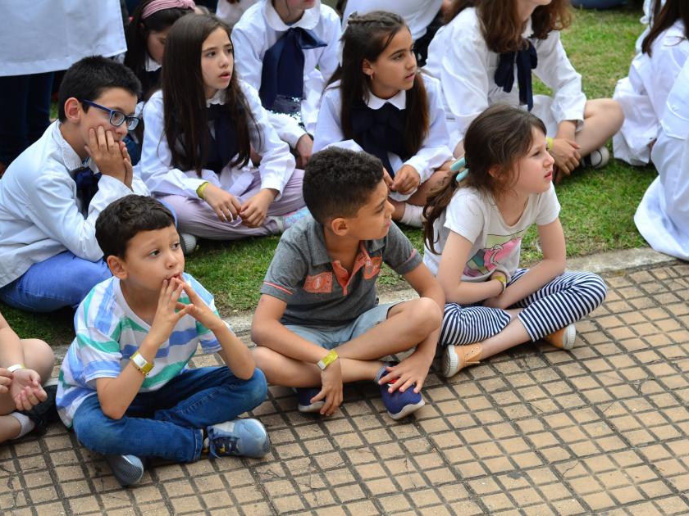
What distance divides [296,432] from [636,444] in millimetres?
1023

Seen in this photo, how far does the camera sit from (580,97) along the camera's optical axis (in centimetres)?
981

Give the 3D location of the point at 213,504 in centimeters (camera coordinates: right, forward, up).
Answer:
(-36, 544, -67)

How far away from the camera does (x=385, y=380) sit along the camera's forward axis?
6247 mm

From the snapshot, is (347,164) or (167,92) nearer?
(347,164)

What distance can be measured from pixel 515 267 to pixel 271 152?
1681 millimetres

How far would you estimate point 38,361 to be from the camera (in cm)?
612

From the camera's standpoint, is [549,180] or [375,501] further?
[549,180]

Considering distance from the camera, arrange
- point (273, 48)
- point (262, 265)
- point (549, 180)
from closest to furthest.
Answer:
1. point (549, 180)
2. point (262, 265)
3. point (273, 48)

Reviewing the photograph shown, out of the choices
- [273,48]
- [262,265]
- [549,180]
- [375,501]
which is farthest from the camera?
[273,48]

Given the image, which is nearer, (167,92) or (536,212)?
(536,212)

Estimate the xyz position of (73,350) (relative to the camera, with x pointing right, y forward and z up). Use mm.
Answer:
(-791, 5808, -272)

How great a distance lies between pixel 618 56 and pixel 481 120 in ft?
20.3

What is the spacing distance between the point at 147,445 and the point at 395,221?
3446mm

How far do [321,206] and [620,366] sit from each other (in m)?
1.27

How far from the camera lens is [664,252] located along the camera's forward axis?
27.0 ft

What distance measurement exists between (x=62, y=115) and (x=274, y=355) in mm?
1427

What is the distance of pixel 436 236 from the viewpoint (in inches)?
284

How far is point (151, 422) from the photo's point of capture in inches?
223

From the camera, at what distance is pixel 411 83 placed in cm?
845

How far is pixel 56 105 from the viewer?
37.1 ft

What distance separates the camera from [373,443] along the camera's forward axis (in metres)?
5.96

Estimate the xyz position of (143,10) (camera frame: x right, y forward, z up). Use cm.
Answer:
(-94, 939, 117)
